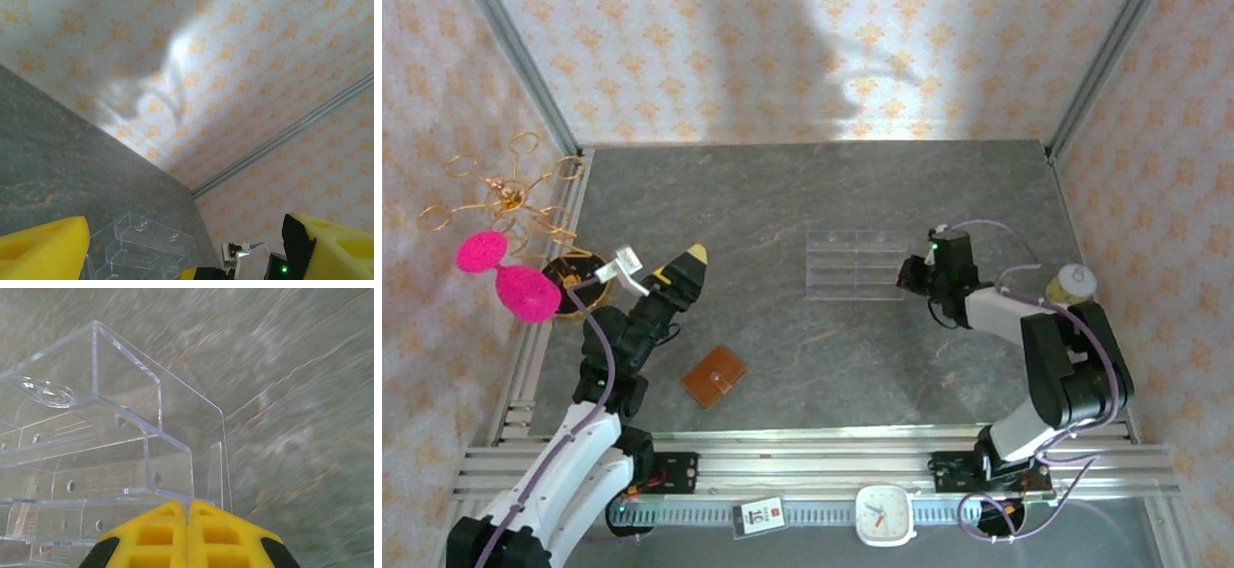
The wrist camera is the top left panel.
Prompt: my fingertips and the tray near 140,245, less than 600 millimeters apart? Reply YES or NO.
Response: YES

